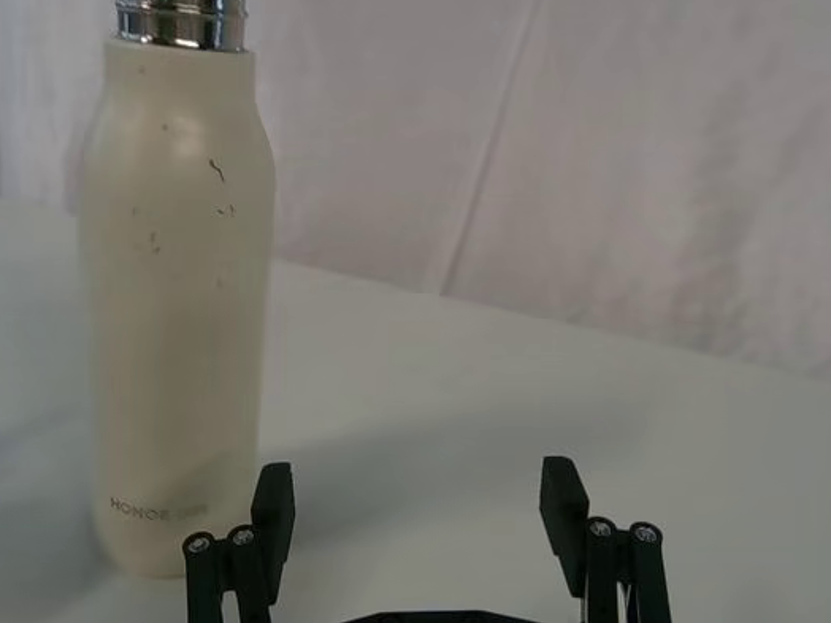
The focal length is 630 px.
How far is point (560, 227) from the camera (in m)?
0.566
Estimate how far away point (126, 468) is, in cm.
23.1
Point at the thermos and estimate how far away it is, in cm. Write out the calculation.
Pixel: (179, 300)
Edges: (83, 269), (268, 269)
Size in pixels = 268 - 83 = 185 px
Real size ≈ 6.2 cm
Distance from the camera = focal length · real size / size in pixels = 630 · 6.2 / 185 = 21.1 cm
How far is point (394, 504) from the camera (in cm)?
30.9
